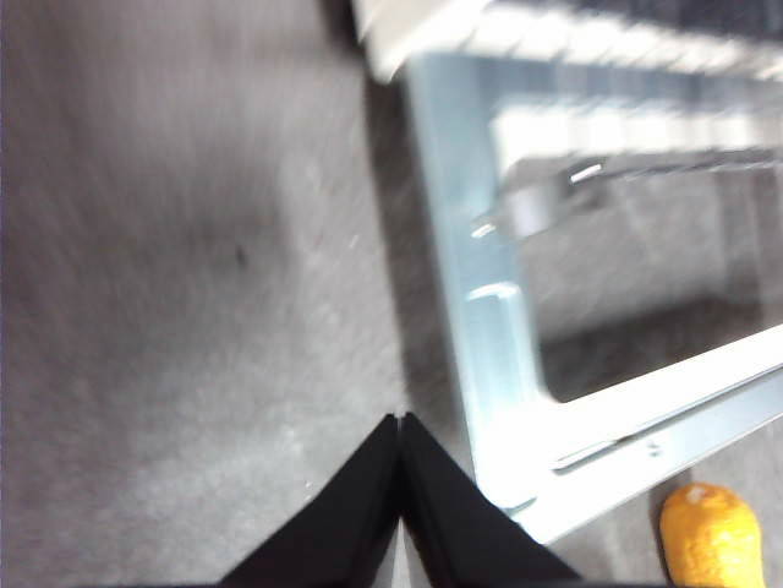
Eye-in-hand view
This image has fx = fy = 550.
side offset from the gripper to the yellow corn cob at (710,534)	Right by 14.2 cm
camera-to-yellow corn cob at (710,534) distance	25.7 cm
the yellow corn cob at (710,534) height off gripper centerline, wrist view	Down by 12.3 cm
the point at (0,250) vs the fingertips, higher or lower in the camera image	Higher
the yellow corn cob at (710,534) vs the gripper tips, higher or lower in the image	Lower
